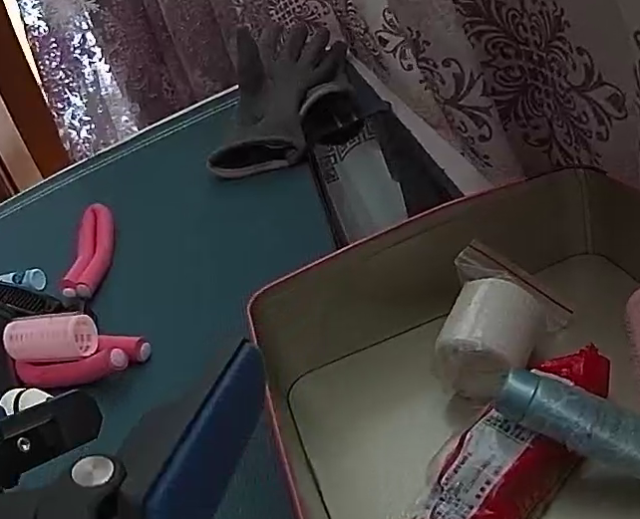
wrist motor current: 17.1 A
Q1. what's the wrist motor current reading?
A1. The wrist motor current is 17.1 A.

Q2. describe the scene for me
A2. A dark teal surface holds an open beige-lined box with red edges, containing a white roll, a red packet and a blue-grey tube-shaped item. Pink bendy rods and a pink roller lie on the left, and a dark glove sits at the back near patterned curtains. Part of the gripper shows at the lower left.

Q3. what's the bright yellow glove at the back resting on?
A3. The glove is dark grey, not yellow; it's on the teal surface and a dark flat item.

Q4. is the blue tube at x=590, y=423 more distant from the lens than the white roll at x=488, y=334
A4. no

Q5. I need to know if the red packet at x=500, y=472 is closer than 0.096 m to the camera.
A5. no

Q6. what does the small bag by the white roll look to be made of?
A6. Clear plastic

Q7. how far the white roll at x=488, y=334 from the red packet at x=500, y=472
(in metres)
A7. about 0.060 m

